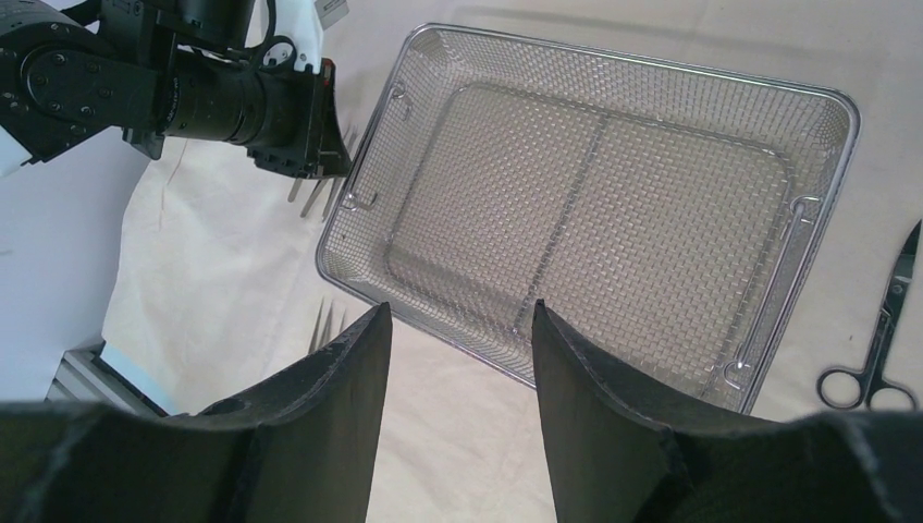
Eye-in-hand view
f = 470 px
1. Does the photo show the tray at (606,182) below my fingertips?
No.
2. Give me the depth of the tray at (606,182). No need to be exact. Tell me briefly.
The camera is 0.40 meters from the tray.
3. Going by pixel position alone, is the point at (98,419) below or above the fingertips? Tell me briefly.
The point at (98,419) appears below the fingertips in the camera image.
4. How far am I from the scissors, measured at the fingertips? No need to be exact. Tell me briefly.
Roughly 0.31 meters.
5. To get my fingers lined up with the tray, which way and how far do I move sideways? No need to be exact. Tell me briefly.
Approximately 0.12 meters right.
